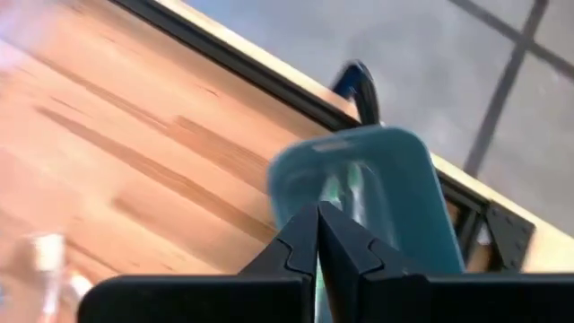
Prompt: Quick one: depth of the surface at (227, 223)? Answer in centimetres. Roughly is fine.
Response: 28 centimeters.

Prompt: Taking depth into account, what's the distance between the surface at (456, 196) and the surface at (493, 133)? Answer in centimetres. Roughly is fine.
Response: 136 centimeters.

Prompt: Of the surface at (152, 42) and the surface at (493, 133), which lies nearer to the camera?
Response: The surface at (152, 42).

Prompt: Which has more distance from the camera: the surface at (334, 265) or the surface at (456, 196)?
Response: The surface at (456, 196).

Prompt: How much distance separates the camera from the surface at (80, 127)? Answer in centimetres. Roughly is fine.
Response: 28 centimeters.

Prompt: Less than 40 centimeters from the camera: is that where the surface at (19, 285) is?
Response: Yes.

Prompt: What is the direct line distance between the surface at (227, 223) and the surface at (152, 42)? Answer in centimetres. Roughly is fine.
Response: 21 centimeters.

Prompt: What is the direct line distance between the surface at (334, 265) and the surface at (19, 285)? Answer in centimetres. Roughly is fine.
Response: 31 centimeters.

